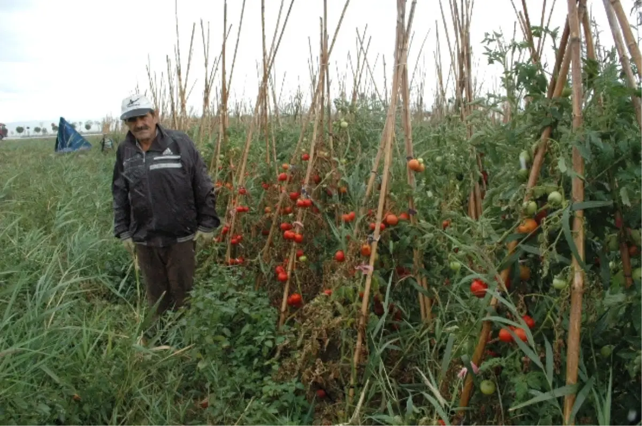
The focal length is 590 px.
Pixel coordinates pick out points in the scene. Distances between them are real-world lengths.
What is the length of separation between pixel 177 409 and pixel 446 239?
1.34 metres

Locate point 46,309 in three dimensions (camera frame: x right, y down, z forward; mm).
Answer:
(-1285, 453, 2781)

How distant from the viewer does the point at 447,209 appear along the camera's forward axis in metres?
2.32

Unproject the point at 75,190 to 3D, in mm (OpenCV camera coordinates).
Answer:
(-2444, -229, 5910)

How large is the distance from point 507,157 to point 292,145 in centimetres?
304

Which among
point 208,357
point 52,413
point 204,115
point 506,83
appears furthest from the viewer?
point 204,115

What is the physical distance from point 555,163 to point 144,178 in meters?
2.30

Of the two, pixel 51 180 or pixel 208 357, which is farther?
pixel 51 180

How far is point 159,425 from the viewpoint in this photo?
7.90 ft

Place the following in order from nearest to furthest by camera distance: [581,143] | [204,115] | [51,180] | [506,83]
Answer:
[581,143] → [506,83] → [204,115] → [51,180]

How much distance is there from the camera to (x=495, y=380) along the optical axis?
1.71m

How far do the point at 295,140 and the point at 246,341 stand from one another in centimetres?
261

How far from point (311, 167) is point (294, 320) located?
2.48 feet

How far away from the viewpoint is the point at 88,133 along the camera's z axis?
30469 millimetres

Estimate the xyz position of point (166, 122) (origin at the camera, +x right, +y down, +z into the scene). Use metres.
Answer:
(-2.18, -1.28, 8.40)

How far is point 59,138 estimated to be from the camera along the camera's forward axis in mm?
13984

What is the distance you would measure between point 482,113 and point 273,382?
1347 millimetres

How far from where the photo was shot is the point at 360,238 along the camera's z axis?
2443mm

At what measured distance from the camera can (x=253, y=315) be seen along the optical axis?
2760 mm

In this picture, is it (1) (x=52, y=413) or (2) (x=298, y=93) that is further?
(2) (x=298, y=93)

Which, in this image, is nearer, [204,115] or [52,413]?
[52,413]

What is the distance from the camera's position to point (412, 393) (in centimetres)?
236

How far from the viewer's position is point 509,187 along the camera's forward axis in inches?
66.3
